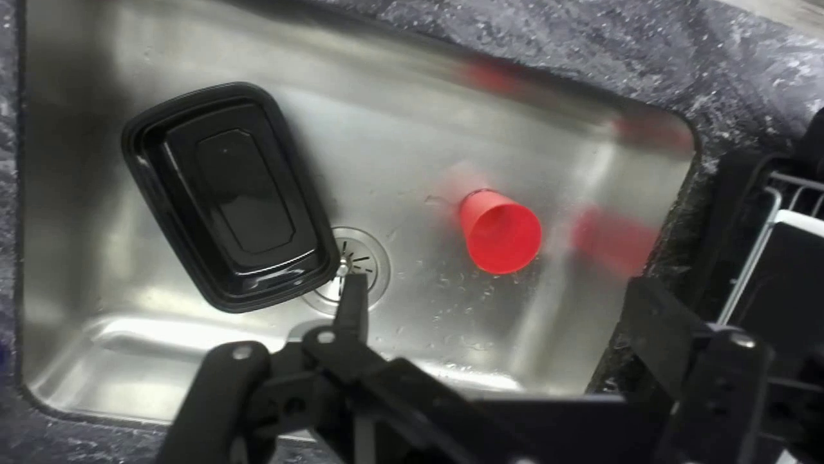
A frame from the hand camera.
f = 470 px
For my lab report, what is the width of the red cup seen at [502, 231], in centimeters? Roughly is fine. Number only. 7
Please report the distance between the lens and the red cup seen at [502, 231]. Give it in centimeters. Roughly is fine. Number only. 47
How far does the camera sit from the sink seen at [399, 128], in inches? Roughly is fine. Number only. 20
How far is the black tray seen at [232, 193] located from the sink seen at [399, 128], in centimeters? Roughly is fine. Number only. 19
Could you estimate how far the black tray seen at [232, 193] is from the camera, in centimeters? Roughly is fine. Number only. 50
